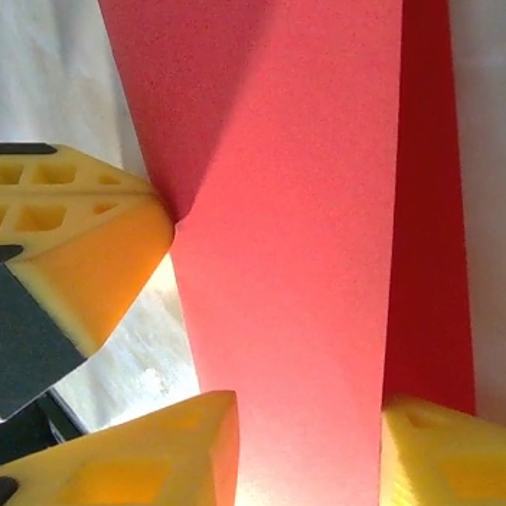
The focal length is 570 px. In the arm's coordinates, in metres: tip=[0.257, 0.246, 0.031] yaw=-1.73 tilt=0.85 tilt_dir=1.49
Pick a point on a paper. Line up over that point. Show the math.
Paper: pixel (273, 69)
Where the gripper would land: (384, 361)
Gap right in the image ≈ -0.029 m
Gap up in the image ≈ 0.048 m
Image right, in the arm's axes = (cos(yaw), sin(yaw)) = (cos(-1.73), sin(-1.73)) = (-0.159, -0.987)
Image up, in the arm's axes = (-sin(yaw), cos(yaw)) = (0.987, -0.159)
Move = gap right · image right + gap up · image up = -0.029 · (-0.159, -0.987) + 0.048 · (0.987, -0.159) = (0.052, 0.021) m
Goal = tip + move = (0.257, 0.246) + (0.052, 0.021) = (0.309, 0.267) m
Length of the move = √(0.052² + 0.021²) = 0.056 m
Lined up to begin with (within 0.02 m)? 0.056 ≥ 0.02, so no
